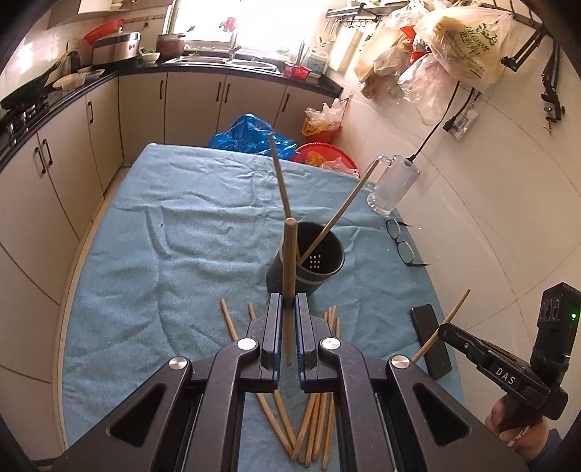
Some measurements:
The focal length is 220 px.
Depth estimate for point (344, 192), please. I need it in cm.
Roughly 55.7 centimeters from the viewpoint.
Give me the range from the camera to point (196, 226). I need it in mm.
It's about 353 millimeters away.
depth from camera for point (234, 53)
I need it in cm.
Estimated at 113.9 centimeters.
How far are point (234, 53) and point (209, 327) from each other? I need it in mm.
Just about 1731 millimeters.
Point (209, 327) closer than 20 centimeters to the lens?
Nope.
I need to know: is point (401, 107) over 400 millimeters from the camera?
Yep.
